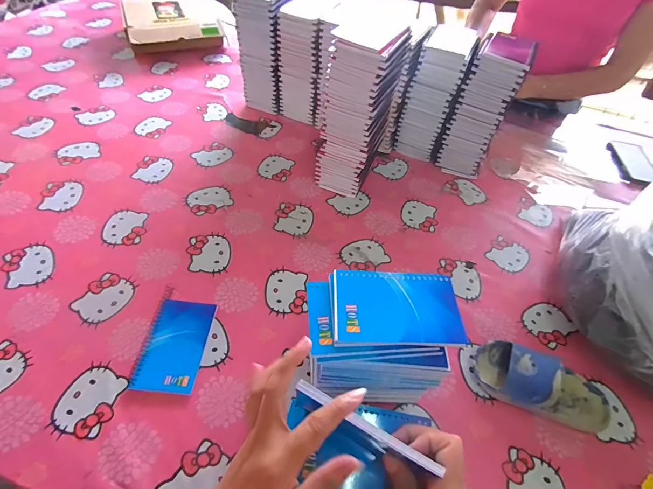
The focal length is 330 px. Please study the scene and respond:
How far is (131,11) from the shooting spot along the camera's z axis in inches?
39.64

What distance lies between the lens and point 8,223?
1.924ft

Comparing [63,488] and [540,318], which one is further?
[540,318]

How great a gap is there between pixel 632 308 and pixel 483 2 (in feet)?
3.359

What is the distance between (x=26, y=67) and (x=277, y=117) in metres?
0.700

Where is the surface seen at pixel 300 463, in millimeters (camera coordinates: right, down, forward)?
(-18, 155, 237)

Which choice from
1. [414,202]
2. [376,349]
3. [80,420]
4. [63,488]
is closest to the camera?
[376,349]

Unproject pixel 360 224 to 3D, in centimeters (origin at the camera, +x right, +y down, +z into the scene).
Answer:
(6.6, -3.9, 64.8)

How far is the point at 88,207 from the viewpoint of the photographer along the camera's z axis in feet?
2.055

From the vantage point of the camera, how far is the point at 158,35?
93.9 centimetres

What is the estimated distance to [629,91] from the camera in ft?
4.606

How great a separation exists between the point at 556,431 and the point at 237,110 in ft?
2.960

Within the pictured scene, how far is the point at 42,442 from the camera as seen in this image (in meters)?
0.396

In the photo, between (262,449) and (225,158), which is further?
(225,158)

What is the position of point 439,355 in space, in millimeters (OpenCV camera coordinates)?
(118, 115, 347)

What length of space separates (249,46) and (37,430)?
770 mm

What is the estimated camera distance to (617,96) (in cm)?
143.7

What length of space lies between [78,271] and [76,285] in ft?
0.092

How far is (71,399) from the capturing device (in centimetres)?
42.5

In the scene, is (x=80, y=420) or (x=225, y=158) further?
(x=225, y=158)

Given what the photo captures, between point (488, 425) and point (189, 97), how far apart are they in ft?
3.120

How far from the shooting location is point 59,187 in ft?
2.122

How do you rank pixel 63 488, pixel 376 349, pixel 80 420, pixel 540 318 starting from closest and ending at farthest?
pixel 376 349 → pixel 63 488 → pixel 80 420 → pixel 540 318
